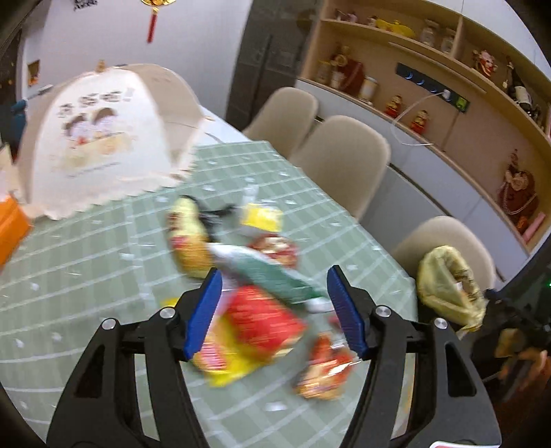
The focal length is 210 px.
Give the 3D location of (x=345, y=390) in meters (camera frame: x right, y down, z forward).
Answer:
(0.095, 0.225, 0.200)

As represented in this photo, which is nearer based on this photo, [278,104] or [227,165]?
[227,165]

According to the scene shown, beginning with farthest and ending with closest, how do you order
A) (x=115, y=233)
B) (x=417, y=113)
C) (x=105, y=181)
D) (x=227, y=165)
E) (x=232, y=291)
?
(x=417, y=113) → (x=227, y=165) → (x=105, y=181) → (x=115, y=233) → (x=232, y=291)

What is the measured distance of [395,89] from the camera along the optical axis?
93.9 centimetres

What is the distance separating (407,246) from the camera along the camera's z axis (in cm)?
46.1

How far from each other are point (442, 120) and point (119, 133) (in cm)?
138.7

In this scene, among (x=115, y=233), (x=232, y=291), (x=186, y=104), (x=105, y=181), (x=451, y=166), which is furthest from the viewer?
(x=451, y=166)

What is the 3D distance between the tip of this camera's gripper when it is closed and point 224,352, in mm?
149

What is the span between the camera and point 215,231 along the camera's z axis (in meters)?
0.343

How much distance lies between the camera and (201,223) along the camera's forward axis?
0.317 meters

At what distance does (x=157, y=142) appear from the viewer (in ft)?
1.222

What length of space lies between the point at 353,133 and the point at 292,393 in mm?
964

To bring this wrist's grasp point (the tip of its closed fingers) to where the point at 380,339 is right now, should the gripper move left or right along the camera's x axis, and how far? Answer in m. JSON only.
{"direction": "right", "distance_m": 0.039}

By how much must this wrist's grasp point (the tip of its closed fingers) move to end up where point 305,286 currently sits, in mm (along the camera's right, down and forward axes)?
(39, 44, 110)

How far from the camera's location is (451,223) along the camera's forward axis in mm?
416

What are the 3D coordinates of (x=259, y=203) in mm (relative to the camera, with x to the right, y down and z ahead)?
(-28, -35, 424)

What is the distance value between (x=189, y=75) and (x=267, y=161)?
1.568 metres

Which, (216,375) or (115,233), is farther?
(115,233)

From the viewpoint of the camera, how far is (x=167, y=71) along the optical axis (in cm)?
47.9

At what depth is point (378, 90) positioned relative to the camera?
1.021 meters

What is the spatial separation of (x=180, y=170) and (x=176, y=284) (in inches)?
10.50

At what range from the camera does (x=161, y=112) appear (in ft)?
1.768

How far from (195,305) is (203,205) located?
1.040 feet

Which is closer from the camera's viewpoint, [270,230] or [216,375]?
[216,375]

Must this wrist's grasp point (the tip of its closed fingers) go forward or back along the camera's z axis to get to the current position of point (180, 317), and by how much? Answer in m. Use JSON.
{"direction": "back", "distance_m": 0.059}

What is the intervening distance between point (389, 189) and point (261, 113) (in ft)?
2.999

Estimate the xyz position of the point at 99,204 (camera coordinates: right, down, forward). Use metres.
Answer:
(-0.334, -0.030, 0.303)
